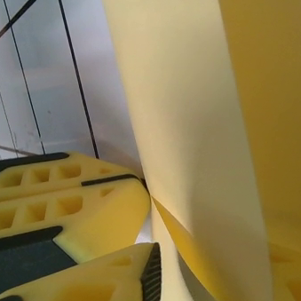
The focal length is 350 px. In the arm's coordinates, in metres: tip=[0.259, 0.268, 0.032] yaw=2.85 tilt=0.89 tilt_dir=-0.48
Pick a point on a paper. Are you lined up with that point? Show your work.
Paper: at (299, 73)
Spot straight below the gripper: (251, 230)
Error right in the picture ≈ 0.013 m
Error up in the picture ≈ 0.049 m
Picture right, in the arm's axes = (cos(yaw), sin(yaw)) = (cos(2.85), sin(2.85)) = (-0.958, 0.287)
Picture up, in the arm's axes = (-sin(yaw), cos(yaw)) = (-0.287, -0.958)
Move = error right × picture right + error up × picture up = 0.013 × (-0.958, 0.287) + 0.049 × (-0.287, -0.958) = (-0.027, -0.043) m
New position = tip + move = (0.259, 0.268) + (-0.027, -0.043) = (0.232, 0.225) m
Length of the move = √((-0.027)² + (-0.043)²) = 0.051 m
Lined up (within 0.02 m)? 0.051 ≥ 0.02, so no
